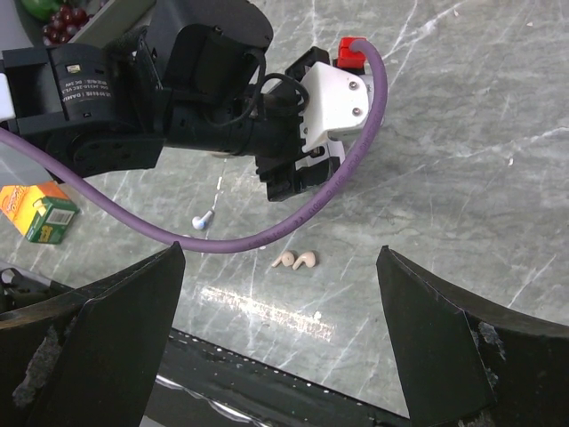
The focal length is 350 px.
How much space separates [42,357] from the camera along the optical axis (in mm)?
67

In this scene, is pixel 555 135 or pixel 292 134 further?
pixel 555 135

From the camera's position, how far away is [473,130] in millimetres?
375

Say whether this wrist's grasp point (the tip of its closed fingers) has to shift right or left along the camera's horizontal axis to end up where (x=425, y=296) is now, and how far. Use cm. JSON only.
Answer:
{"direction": "right", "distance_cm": 4.2}

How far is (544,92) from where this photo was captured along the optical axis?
35.6 centimetres

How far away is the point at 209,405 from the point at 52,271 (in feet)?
1.157

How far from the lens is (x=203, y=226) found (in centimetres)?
47.0

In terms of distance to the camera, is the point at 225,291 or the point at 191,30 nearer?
the point at 191,30

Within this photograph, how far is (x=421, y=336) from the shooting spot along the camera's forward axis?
0.097m

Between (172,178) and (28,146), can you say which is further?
(172,178)

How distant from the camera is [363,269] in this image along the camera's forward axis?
0.394 meters

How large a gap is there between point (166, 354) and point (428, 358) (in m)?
0.451

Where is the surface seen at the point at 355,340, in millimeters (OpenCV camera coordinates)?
(71, 142, 385)

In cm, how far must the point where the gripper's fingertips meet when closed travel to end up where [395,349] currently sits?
5.8

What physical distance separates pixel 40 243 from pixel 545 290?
671 mm

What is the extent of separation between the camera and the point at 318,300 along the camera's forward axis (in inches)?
15.99

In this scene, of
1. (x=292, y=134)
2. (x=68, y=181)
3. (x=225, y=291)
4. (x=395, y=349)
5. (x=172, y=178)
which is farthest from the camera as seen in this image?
(x=172, y=178)

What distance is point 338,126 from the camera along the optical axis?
257 millimetres

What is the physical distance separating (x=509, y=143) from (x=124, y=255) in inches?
20.51

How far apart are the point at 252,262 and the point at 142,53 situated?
0.905 ft

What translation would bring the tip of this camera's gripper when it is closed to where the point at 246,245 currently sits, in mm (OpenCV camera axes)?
(-24, 4, 83)

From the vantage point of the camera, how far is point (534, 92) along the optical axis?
1.178 ft

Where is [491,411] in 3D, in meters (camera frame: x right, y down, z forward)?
(0.039, 0.039, 0.067)

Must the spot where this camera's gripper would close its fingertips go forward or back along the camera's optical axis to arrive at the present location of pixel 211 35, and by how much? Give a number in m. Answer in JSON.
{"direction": "forward", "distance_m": 0.052}

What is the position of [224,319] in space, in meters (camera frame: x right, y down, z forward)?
(-0.085, 0.138, 0.445)

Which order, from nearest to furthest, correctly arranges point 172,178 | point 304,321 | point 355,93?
point 355,93 < point 304,321 < point 172,178
